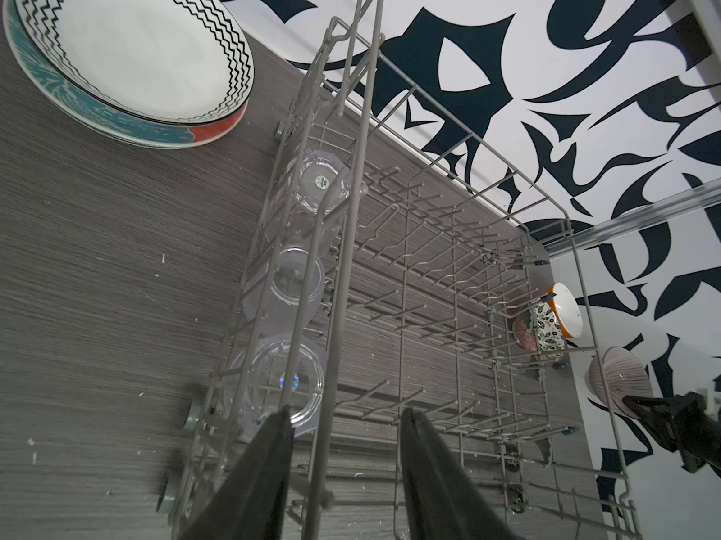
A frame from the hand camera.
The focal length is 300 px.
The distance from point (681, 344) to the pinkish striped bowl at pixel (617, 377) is 16.2 centimetres.
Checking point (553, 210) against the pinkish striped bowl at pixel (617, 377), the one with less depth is the pinkish striped bowl at pixel (617, 377).
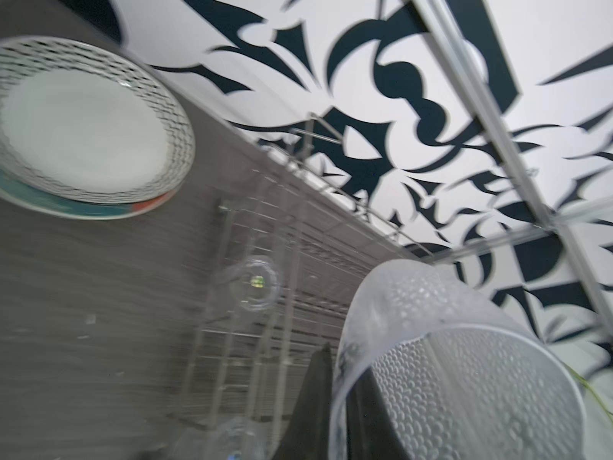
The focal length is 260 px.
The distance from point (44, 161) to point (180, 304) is 21.7 centimetres.
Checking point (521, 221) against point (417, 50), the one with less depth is point (417, 50).
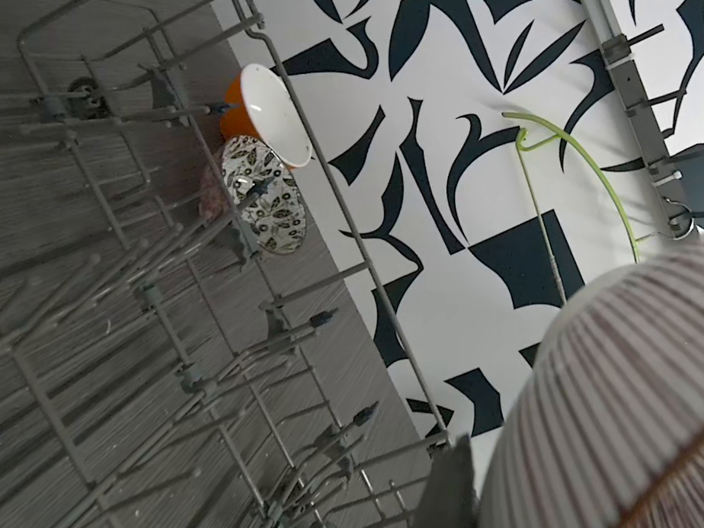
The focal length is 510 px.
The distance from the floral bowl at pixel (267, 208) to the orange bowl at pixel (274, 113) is 13.4 centimetres.
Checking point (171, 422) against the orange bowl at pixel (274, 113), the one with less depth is point (171, 422).
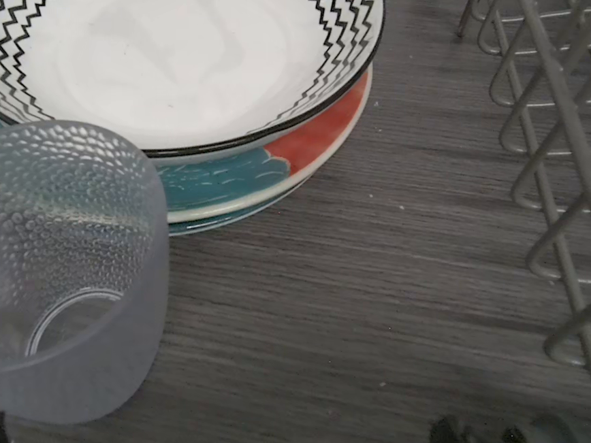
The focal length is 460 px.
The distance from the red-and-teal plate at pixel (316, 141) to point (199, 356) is 9.0 centimetres.
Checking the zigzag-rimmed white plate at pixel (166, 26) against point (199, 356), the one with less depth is point (199, 356).
